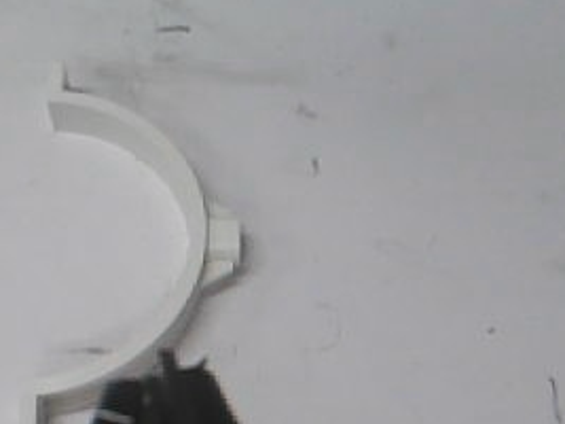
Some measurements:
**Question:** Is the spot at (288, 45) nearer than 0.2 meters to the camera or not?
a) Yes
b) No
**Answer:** b)

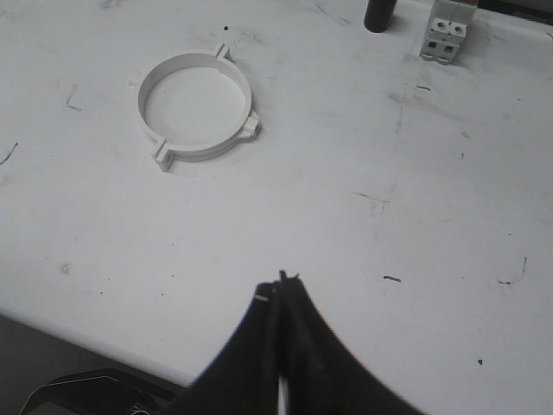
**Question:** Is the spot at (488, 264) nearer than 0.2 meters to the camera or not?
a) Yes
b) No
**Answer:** b)

